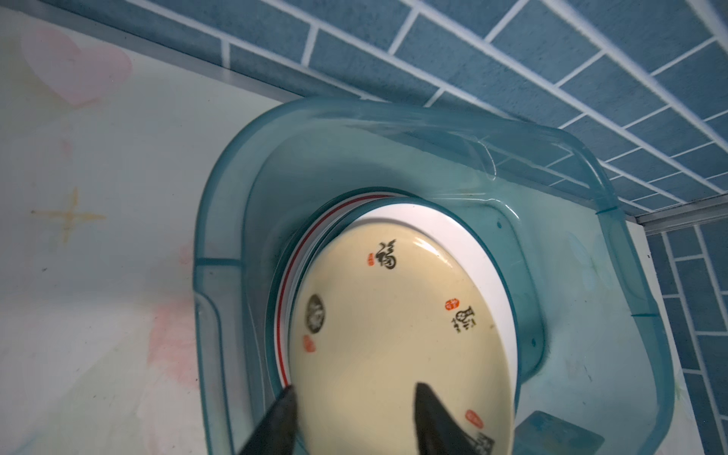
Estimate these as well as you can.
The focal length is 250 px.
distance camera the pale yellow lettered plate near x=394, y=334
Estimated at 167 millimetres.
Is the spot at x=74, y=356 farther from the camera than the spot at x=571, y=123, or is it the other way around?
Probably the spot at x=571, y=123.
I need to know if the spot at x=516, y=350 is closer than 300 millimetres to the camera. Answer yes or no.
yes
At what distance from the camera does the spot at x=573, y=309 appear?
The depth is 327 millimetres.
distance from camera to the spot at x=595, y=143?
Approximately 310 millimetres.
